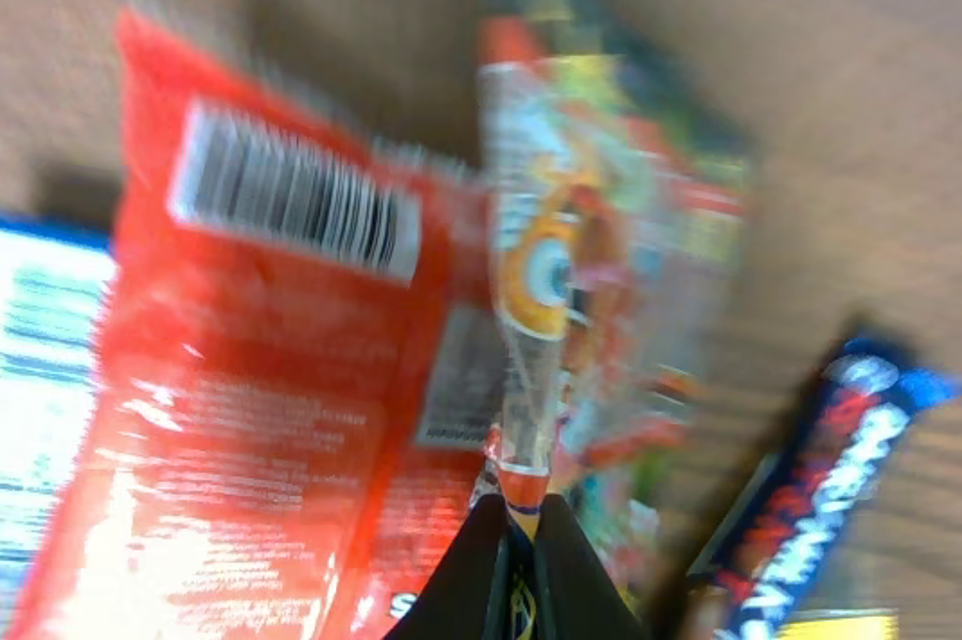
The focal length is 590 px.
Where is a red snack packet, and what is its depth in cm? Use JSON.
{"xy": [267, 502], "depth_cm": 10.8}
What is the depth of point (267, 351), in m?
0.103
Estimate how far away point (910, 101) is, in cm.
19.2
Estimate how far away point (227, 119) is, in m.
0.098
